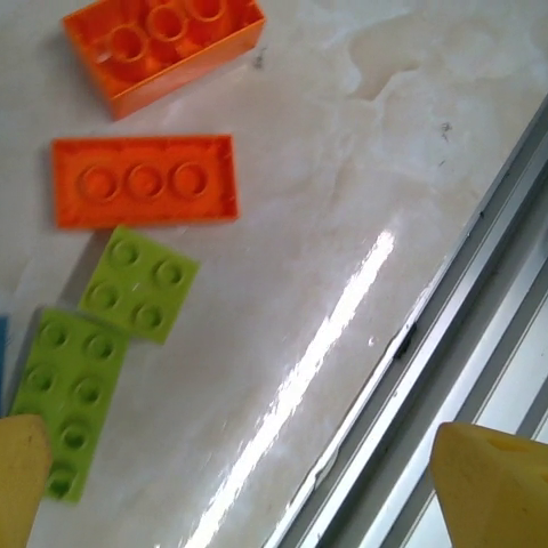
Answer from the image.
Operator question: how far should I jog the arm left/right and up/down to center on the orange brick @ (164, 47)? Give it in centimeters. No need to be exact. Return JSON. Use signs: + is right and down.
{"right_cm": -3, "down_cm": -8}
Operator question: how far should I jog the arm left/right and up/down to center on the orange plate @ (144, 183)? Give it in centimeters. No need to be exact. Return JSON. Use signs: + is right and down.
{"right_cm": -4, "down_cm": -3}
